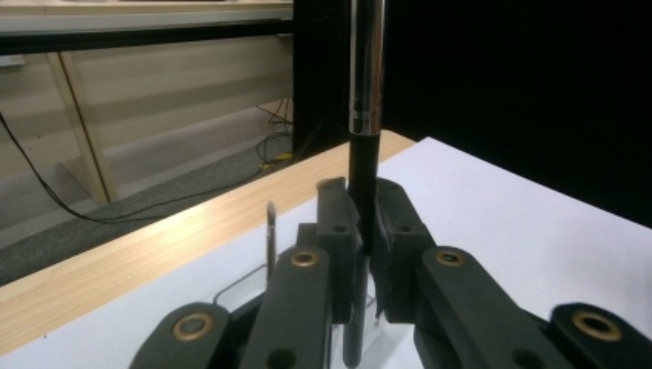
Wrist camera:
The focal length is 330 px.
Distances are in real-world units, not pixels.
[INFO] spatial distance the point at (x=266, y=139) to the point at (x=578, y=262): 1772 mm
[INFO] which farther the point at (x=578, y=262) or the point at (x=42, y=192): The point at (x=42, y=192)
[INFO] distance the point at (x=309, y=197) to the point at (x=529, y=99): 750 mm
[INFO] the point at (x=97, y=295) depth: 313 mm
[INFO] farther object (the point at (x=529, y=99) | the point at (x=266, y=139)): The point at (x=266, y=139)
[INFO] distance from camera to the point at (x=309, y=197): 478 mm
